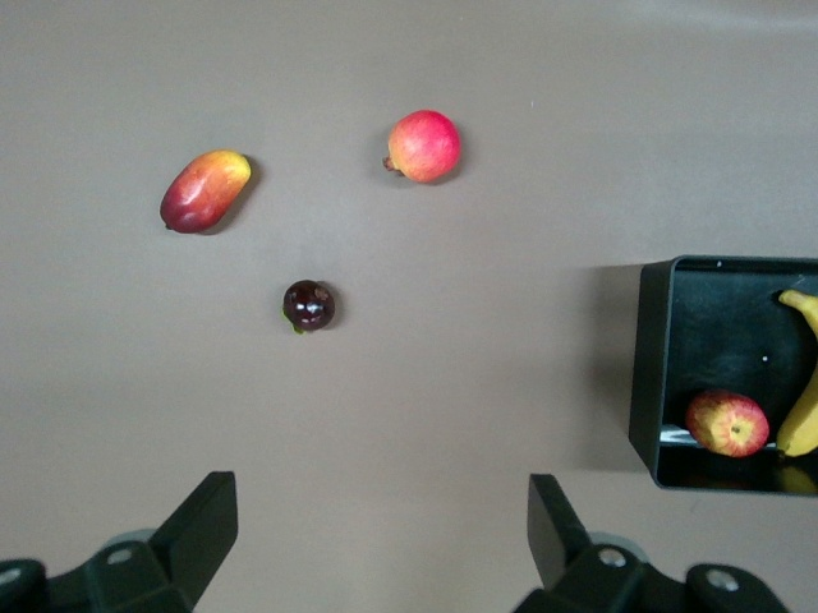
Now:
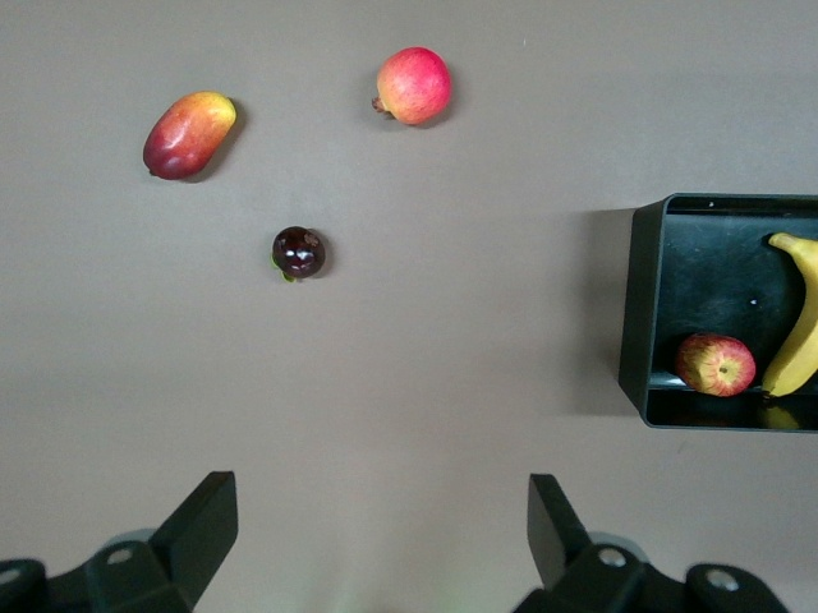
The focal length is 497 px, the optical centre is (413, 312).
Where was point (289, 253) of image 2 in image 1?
[299, 307]
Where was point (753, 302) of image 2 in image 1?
[764, 358]
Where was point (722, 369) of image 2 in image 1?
[735, 429]
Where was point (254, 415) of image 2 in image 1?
[261, 465]
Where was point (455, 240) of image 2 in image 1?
[464, 294]
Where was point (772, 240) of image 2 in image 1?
[782, 297]
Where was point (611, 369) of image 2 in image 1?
[621, 425]
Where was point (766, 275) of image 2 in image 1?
[776, 332]
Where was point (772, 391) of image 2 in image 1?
[787, 450]
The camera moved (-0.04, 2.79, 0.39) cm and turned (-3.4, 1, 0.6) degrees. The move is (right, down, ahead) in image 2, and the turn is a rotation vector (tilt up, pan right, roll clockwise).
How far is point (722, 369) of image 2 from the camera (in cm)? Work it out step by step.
Match in image 1: (735, 429)
Lens distortion: small
With the camera's turn undone = (735, 429) rotated by (3.4, -1, -0.6) degrees = (720, 394)
Disparity in y = 394 - 369 = 25 px
Pixels from centre = 394 - 312 = 82 px
Depth = (focal length * move down - pixels from centre * move ahead) / disparity = (497 * 2.79 - 82 * 0.39) / 25 = (1386.63 - 31.98) / 25 = 1354.65 / 25 = 54.2 cm
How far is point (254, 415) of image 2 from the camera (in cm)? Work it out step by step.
Match in image 1: (261, 465)
Lens distortion: small
With the camera's turn undone = (261, 465) rotated by (3.4, -1, -0.6) degrees = (255, 436)
Disparity in y = 436 - 415 = 21 px
Pixels from centre = 436 - 312 = 124 px
Depth = (focal length * move down - pixels from centre * move ahead) / disparity = (497 * 2.79 - 124 * 0.39) / 21 = (1386.63 - 48.36) / 21 = 1338.27 / 21 = 63.7 cm
